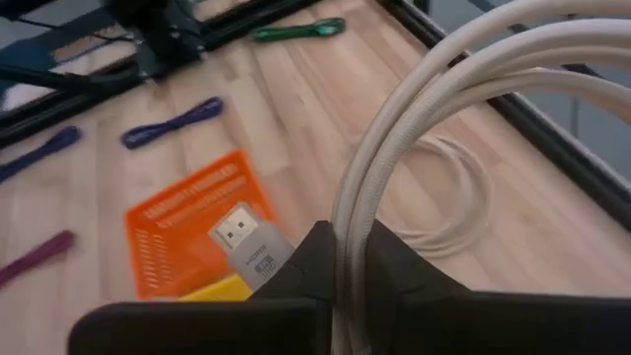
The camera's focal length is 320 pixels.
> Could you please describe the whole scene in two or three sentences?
A black gripper is holding looped white cable above a light wooden tabletop with black rails along its edges. On the table are an orange slotted plastic item, something yellow, and several small bundles in green, blue and purple tones. A grey HDMI plug is visible near the gripper, and more white cable lies coiled on the table.
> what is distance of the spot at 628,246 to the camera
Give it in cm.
The spot at 628,246 sits about 29.3 cm away.
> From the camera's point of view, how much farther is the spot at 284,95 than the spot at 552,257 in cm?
18.1 cm, approximately.
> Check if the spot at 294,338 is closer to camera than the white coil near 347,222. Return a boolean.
True
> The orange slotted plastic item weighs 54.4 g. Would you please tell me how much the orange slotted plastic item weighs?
The orange slotted plastic item weighs 54.4 g.
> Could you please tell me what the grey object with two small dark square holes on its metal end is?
An HDMI plug
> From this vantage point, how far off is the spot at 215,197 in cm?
Roughly 39.5 cm from the viewpoint.
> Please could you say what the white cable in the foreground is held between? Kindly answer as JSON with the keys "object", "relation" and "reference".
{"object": "white cable", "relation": "between", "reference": "black gripper fingers"}
